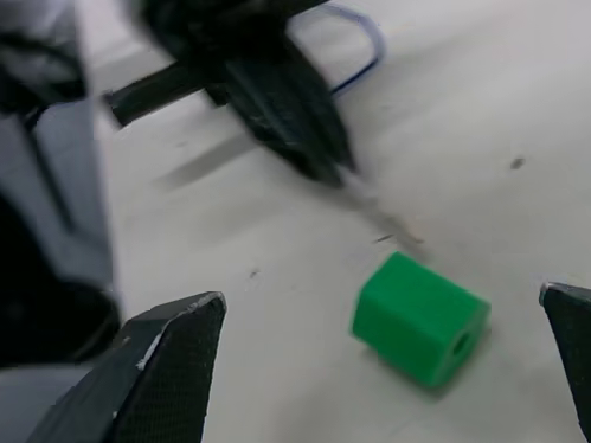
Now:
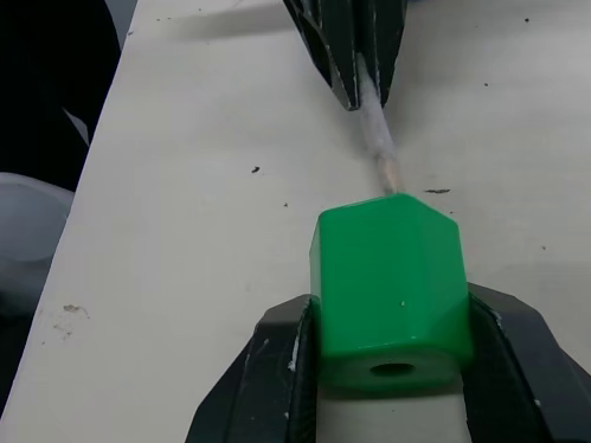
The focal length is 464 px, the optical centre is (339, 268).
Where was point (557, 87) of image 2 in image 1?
[401, 135]
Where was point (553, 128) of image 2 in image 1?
[407, 160]
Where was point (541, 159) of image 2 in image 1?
[406, 181]
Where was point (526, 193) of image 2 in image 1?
[403, 203]
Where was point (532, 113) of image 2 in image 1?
[391, 156]
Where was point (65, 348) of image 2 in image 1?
hidden
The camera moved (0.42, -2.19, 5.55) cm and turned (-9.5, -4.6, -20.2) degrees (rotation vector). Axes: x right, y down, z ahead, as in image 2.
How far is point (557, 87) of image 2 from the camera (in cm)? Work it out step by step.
Same point in image 1: (401, 135)
Lens distortion: small
With the camera's turn undone = (401, 135) rotated by (9.5, 4.6, 20.2) degrees = (504, 85)
Parallax in x = 504 − 557 = -53 px
Pixels from centre = 504 − 339 = 165 px
Depth = (focal length × move right − pixels from centre × move ahead) / parallax = (464 × 0.42 − 165 × 5.55) / (-53) = (194.88 − 915.75) / (-53) = -720.87 / (-53) = 13.6 cm
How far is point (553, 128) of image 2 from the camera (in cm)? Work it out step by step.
Same point in image 1: (407, 160)
Lens distortion: small
With the camera's turn undone = (407, 160) rotated by (9.5, 4.6, 20.2) degrees = (499, 113)
Parallax in x = 499 − 553 = -54 px
Pixels from centre = 499 − 339 = 160 px
Depth = (focal length × move right − pixels from centre × move ahead) / parallax = (464 × 0.42 − 160 × 5.55) / (-54) = (194.88 − 888) / (-54) = -693.12 / (-54) = 12.8 cm
